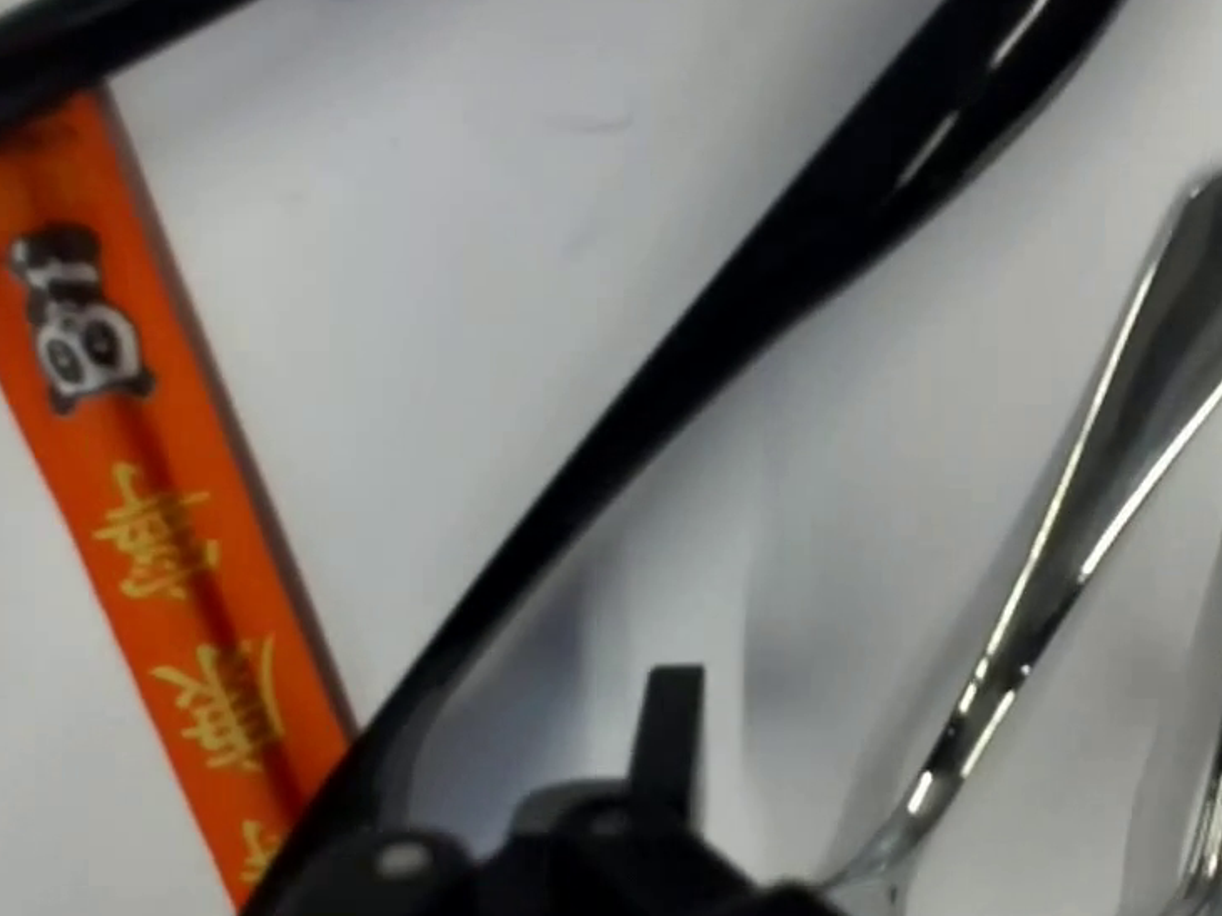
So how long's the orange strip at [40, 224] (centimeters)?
That's around 10.3 centimeters.
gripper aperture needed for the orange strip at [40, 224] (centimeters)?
I'd say 2.6 centimeters.
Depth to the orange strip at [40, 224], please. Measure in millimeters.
I'd estimate 164 millimeters.
